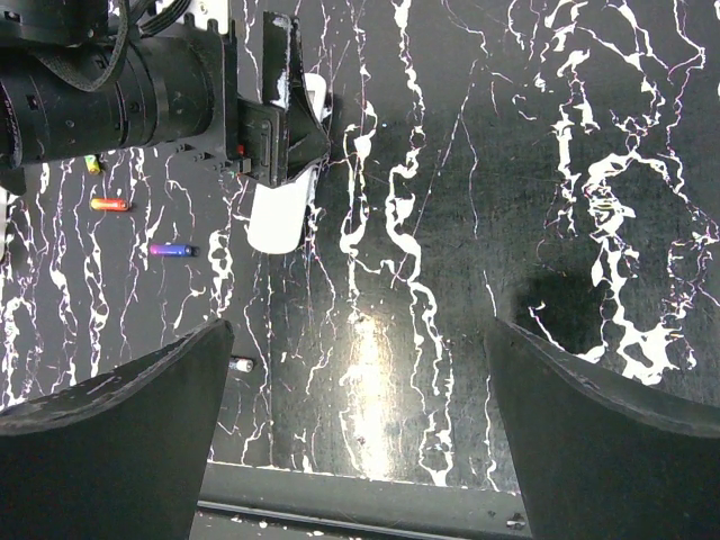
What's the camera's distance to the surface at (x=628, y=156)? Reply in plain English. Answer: The camera depth at the surface at (x=628, y=156) is 278 mm.
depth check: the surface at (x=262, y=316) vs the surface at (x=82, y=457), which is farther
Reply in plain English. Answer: Of the surface at (x=262, y=316) and the surface at (x=82, y=457), the more remote from the camera is the surface at (x=262, y=316).
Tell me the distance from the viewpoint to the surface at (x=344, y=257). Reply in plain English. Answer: From where the picture was taken, the surface at (x=344, y=257) is about 347 mm away.
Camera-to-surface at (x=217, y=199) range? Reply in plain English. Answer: The photo places the surface at (x=217, y=199) at a depth of 398 mm.
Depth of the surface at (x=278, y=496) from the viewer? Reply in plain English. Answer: The camera depth at the surface at (x=278, y=496) is 357 mm.
